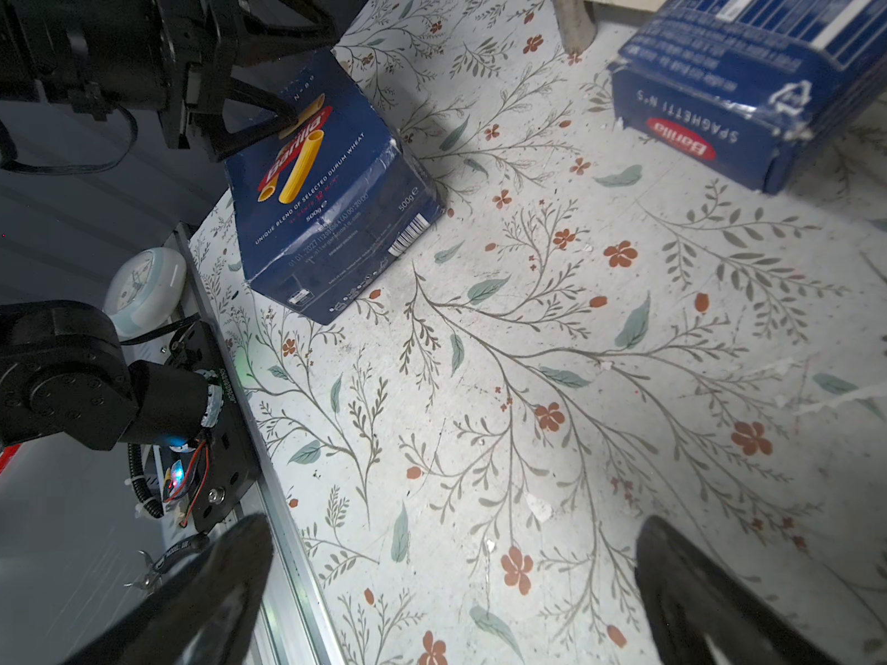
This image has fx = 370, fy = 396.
Prompt: which direction should the robot hand go, and how much, to face the Barilla box near 334,197 straight on
[1] 8.1 centimeters to the left, then 5.0 centimeters down
[2] 8.1 centimeters to the left, then 5.0 centimeters up
[3] 8.1 centimeters to the right, then 5.0 centimeters down
[4] 8.1 centimeters to the right, then 5.0 centimeters up
Response: 2

Prompt: depth from camera for the Barilla box near 334,197
[1] 215.5 centimeters
[2] 103.9 centimeters
[3] 24.2 centimeters
[4] 50.1 centimeters
Response: 3

